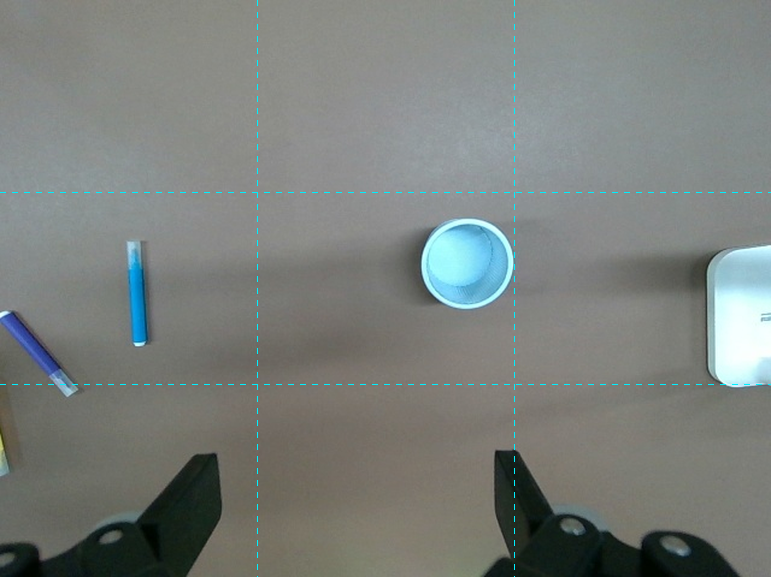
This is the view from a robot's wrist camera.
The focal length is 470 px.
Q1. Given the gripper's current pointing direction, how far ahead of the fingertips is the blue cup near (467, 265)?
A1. around 393mm

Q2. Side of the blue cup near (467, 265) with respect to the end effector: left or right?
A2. right

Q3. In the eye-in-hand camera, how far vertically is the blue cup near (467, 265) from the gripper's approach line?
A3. 44mm up

